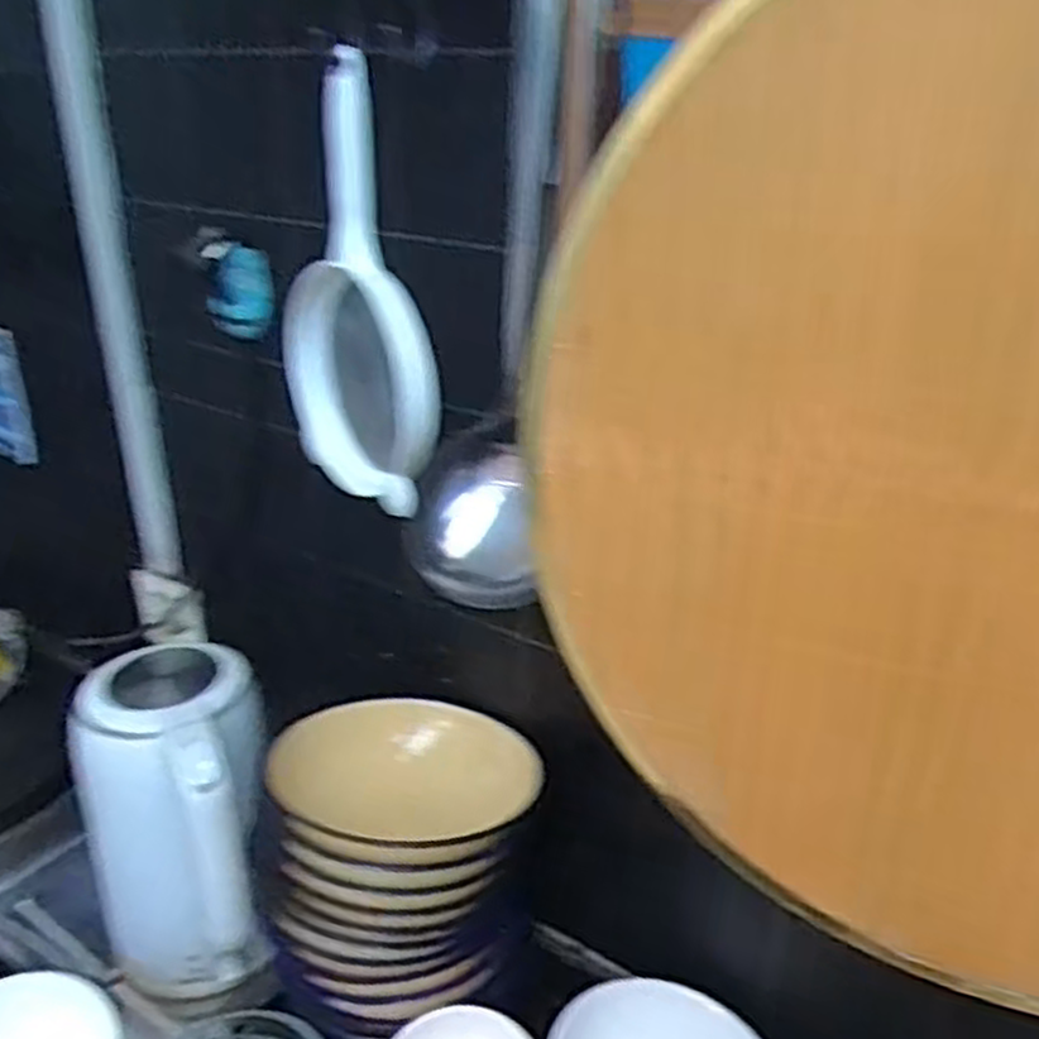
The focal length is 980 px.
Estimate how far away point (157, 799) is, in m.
0.73
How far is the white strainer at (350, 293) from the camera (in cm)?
50.6
